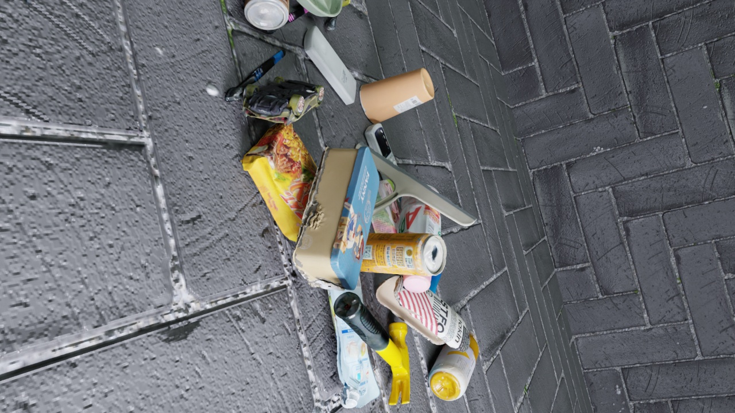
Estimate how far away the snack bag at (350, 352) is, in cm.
70.1
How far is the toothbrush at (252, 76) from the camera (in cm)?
68.6
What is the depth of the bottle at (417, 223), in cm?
82.8
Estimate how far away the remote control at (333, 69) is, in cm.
87.3
